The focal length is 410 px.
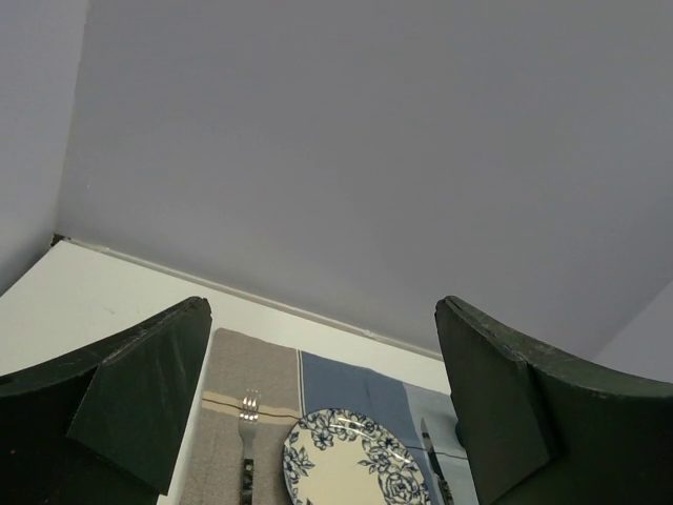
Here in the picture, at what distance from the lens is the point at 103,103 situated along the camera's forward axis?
0.614 metres

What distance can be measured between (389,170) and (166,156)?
1.211 feet

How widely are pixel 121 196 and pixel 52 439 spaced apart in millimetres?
711

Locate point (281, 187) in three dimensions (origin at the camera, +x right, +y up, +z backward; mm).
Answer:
(-100, 121, -707)

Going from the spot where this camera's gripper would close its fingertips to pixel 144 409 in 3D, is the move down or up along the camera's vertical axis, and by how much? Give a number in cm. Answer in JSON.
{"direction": "down", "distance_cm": 2.1}

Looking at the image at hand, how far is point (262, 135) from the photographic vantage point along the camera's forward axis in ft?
2.162

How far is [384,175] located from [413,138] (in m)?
0.078

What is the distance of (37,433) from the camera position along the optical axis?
0.214 feet

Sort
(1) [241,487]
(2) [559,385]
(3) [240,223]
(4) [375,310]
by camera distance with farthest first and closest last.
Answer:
(4) [375,310] > (3) [240,223] > (1) [241,487] > (2) [559,385]

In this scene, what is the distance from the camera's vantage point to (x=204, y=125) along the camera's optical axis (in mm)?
644

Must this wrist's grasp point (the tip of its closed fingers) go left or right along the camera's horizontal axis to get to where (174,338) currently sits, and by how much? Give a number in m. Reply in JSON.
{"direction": "left", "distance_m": 0.042}

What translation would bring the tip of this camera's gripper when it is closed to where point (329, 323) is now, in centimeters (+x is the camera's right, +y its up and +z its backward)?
(-1.4, -11.5, -68.7)

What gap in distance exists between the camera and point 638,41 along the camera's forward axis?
0.632 m

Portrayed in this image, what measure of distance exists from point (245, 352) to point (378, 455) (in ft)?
0.829

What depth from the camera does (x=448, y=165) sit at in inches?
28.02

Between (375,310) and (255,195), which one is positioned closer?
(255,195)

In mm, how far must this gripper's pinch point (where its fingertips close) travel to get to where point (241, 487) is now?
420

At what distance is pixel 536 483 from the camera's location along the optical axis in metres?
0.078

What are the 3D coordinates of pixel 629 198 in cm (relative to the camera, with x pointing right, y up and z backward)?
(55.2, 11.5, -77.5)

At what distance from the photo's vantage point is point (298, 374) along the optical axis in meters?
0.665

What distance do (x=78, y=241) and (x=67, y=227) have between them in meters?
0.030

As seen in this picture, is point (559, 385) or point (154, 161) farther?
point (154, 161)

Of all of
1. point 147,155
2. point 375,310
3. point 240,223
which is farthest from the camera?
point 375,310

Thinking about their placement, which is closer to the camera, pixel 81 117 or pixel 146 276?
pixel 81 117

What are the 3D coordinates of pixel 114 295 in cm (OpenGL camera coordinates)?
(-34.9, -5.6, -63.2)

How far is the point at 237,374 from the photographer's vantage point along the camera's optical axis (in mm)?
610

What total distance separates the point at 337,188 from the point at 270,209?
12.2 cm
